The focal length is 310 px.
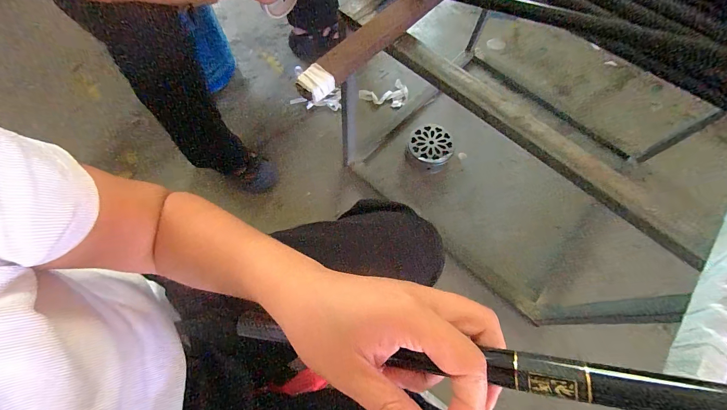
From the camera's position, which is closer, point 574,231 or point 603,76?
point 574,231

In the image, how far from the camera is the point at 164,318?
0.33 metres

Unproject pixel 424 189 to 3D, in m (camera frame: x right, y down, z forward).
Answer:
(0.186, -0.047, 0.931)

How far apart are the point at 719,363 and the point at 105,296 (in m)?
0.58

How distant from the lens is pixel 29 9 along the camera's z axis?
127.7cm

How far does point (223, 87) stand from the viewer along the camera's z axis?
1023 mm

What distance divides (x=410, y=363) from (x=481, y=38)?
3.958 ft

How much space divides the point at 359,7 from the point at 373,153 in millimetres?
464

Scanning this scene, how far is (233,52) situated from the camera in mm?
1041

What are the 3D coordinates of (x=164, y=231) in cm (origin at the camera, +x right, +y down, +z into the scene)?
(-17.5, 2.4, 27.0)

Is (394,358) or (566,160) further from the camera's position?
(566,160)

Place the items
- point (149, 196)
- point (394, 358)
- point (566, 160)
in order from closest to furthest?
point (394, 358)
point (149, 196)
point (566, 160)

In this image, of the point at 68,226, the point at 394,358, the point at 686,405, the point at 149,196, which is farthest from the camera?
the point at 149,196

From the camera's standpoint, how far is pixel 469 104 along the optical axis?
433mm

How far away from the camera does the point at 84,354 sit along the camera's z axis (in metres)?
0.22

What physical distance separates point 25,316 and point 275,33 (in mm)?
1187

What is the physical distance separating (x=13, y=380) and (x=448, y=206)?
87.8 cm

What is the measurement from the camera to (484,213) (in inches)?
35.66

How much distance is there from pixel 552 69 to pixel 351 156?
79.8 cm

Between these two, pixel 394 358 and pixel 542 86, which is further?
pixel 542 86

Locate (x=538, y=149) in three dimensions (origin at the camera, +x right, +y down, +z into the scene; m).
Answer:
(0.238, -0.075, 0.416)

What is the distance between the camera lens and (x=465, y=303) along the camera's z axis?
0.18 meters

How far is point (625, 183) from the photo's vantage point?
0.38 m
